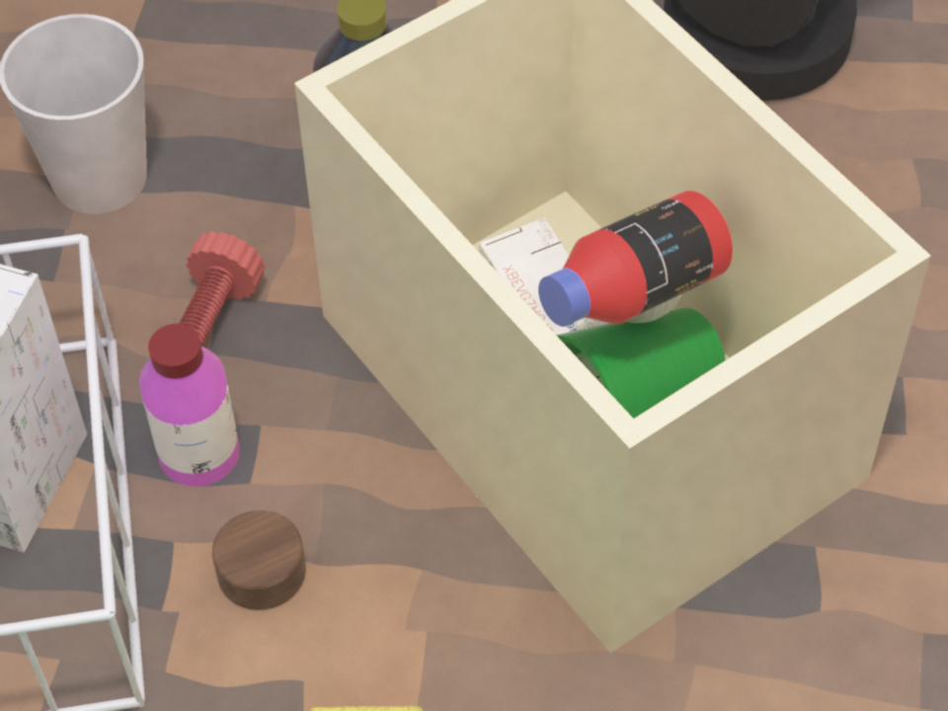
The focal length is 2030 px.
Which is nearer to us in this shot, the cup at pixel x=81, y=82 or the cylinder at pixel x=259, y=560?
cylinder
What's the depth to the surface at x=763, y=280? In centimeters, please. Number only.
119.8
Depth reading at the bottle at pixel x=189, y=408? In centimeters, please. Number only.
117.5
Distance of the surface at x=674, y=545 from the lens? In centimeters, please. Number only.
111.8
